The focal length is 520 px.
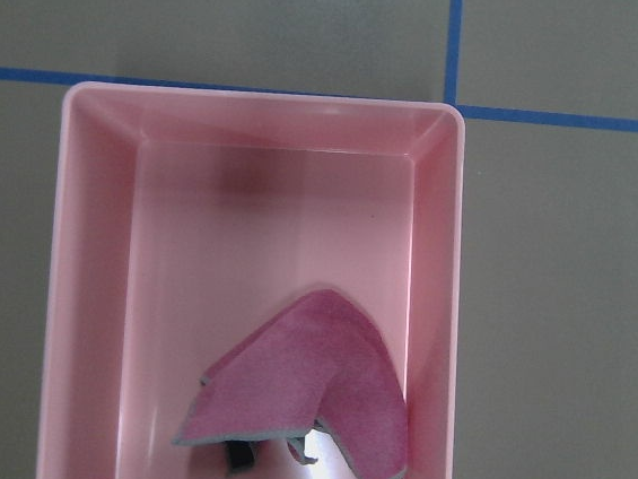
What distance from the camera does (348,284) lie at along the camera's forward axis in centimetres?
41.6

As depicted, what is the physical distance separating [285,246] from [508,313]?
0.612 feet

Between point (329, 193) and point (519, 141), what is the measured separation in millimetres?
162

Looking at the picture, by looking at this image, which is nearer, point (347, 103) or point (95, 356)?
point (347, 103)

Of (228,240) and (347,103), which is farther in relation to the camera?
(228,240)

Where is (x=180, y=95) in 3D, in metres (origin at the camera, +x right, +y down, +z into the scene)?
(-0.087, -0.091, 0.329)

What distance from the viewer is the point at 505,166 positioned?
1.389 feet

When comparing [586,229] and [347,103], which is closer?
[347,103]

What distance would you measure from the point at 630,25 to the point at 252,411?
17.03 inches

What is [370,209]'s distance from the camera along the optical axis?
420 millimetres

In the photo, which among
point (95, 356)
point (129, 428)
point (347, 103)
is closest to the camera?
point (347, 103)

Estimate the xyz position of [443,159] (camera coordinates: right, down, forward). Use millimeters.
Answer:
(83, -54, 350)

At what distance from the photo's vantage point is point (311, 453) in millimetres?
407

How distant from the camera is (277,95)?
327 mm

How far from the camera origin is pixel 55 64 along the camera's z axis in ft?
1.41

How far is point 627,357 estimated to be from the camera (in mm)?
415

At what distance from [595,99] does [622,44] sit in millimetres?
53

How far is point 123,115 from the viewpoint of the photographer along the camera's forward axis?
14.46 inches

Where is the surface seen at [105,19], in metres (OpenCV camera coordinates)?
(-0.175, -0.181, 0.430)

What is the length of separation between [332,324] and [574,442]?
215 millimetres

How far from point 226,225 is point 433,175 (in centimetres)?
16.5

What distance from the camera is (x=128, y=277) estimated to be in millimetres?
413

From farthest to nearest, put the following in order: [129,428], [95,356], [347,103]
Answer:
[129,428]
[95,356]
[347,103]
